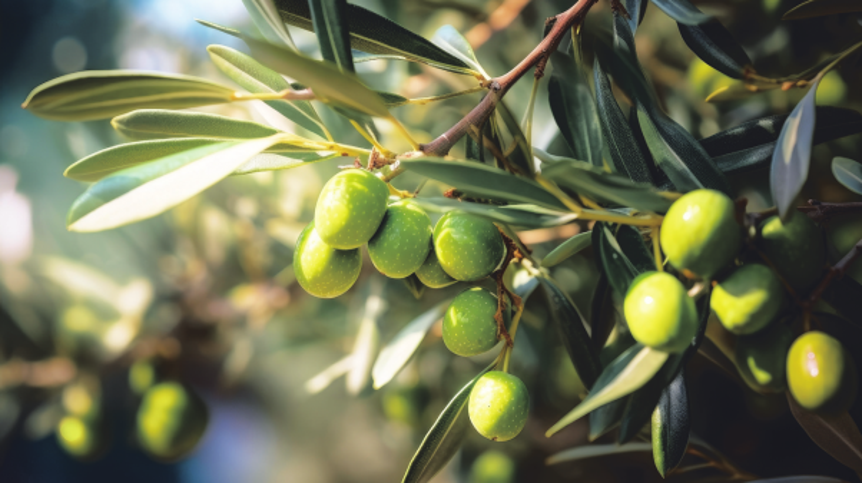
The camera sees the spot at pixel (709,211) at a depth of 14.0 cm.
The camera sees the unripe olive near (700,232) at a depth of 13.9 cm.
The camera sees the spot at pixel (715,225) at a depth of 13.9 cm.
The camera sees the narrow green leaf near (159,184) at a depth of 14.8 cm.
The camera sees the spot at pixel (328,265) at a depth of 18.3 cm.
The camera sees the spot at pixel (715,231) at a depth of 13.9 cm.
